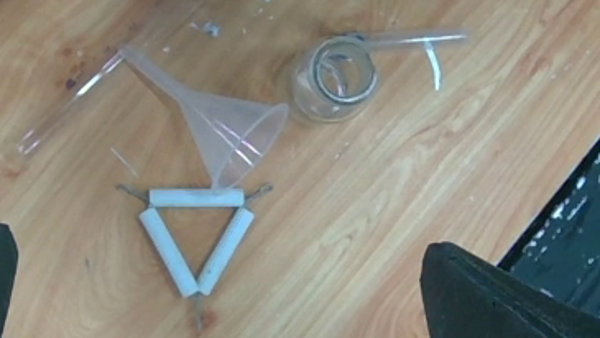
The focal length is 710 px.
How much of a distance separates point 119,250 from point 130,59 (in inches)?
4.39

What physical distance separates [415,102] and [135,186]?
0.576ft

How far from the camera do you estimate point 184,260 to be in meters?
0.413

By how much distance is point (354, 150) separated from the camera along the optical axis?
1.424 feet

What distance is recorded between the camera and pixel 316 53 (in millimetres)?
349

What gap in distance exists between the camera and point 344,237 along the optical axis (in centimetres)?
43.2

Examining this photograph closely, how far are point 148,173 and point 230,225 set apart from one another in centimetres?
5.7

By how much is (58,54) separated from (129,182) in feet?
0.282

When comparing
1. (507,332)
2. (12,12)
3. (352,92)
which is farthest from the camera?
(12,12)

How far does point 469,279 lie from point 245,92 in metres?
0.312

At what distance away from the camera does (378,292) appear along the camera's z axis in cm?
43.5

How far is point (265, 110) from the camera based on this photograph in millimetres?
385

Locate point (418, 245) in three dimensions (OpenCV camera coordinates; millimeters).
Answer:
(70, 46, 440)

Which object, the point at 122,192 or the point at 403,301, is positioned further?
the point at 403,301

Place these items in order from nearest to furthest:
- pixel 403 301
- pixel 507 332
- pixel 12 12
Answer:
pixel 507 332, pixel 12 12, pixel 403 301

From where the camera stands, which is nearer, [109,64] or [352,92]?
[352,92]

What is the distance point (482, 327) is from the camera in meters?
0.118

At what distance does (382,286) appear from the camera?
43.5cm

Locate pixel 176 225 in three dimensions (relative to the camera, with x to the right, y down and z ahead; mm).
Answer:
(-73, 33, 412)

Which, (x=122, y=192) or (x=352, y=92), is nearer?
(x=352, y=92)

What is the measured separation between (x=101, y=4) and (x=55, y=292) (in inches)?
6.77

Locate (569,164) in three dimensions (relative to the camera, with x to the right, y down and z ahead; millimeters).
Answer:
(164, -3, 458)

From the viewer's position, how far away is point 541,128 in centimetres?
45.5
